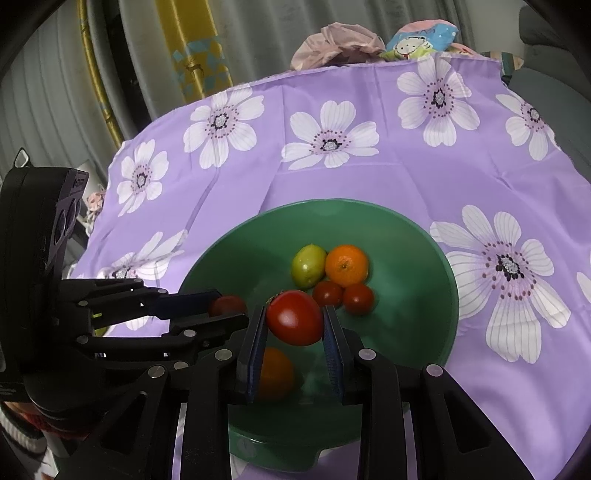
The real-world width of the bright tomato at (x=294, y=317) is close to 27 millimetres.
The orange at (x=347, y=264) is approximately 42 millimetres in width.
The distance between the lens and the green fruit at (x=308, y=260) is 226 millimetres.
